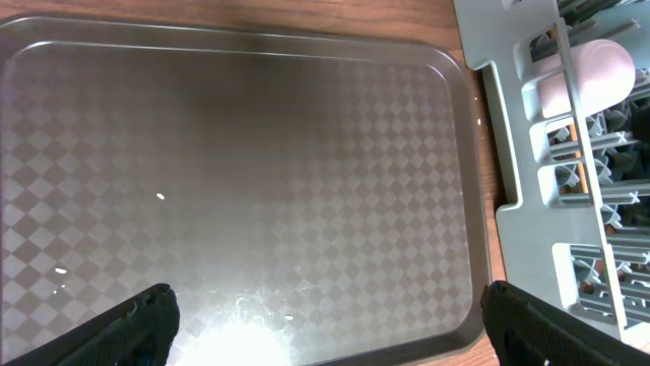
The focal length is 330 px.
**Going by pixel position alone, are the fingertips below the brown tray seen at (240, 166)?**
Yes.

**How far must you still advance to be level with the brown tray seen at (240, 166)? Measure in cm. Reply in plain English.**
The fingertips would draw level with the brown tray seen at (240, 166) after a forward move of 18.3 cm.

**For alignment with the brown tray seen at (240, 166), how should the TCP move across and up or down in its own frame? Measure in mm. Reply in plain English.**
The sideways and vertical offset from the gripper's axis to the brown tray seen at (240, 166) is 73 mm left and 36 mm down.

